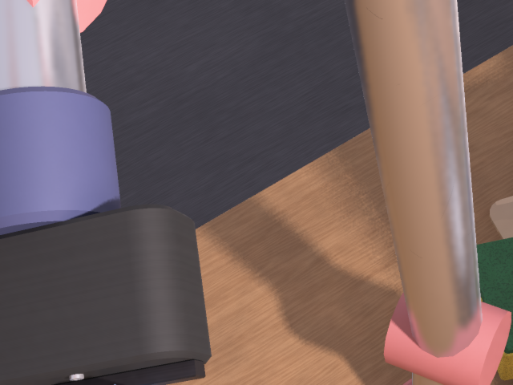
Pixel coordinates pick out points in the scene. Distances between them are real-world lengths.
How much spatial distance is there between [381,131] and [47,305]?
19.2 cm

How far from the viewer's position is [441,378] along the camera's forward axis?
29.53 inches

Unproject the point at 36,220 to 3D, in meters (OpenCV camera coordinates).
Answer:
(-0.075, 0.010, 0.410)

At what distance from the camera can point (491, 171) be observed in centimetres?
103.1

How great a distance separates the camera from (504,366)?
0.868m

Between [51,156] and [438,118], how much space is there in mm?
184

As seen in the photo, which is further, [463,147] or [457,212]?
[457,212]

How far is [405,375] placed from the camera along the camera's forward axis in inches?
35.29

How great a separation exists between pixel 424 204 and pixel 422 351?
0.191 m

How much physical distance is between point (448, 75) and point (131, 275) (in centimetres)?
17.7

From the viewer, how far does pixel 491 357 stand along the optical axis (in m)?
0.746

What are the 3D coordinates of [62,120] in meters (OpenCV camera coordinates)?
(-0.068, -0.025, 0.421)

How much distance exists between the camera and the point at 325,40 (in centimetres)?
245.4

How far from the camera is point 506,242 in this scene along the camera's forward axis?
0.919 meters

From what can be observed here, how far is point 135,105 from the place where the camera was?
7.768 feet

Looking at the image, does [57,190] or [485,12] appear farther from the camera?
[485,12]

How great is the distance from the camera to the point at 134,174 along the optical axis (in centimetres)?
223.8

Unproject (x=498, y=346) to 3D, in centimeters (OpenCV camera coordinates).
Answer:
(15.3, 9.7, 75.8)

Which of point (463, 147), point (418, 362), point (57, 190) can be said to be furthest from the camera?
point (418, 362)

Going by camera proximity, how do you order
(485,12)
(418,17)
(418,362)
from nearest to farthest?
(418,17) < (418,362) < (485,12)

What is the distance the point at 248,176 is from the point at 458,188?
5.359ft

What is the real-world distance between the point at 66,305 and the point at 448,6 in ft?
0.617

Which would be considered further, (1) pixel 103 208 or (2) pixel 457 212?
(2) pixel 457 212
